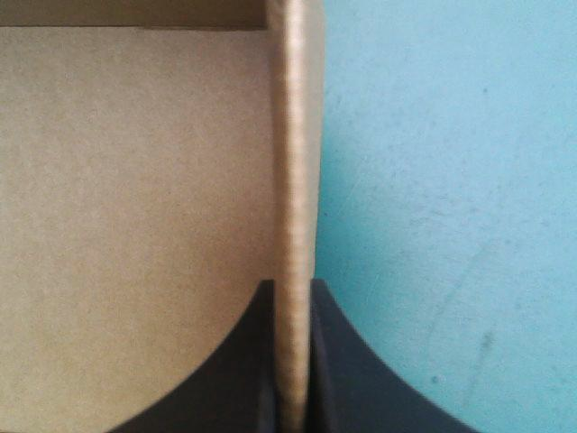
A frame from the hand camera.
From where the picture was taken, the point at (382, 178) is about 26.9 cm away.
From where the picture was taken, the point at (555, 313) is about 26.0 cm away.
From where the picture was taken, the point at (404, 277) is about 27.0 cm away.
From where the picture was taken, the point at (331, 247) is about 27.4 cm away.
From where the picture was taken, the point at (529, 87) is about 25.6 cm away.
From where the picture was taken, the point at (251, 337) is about 8.8 cm away.
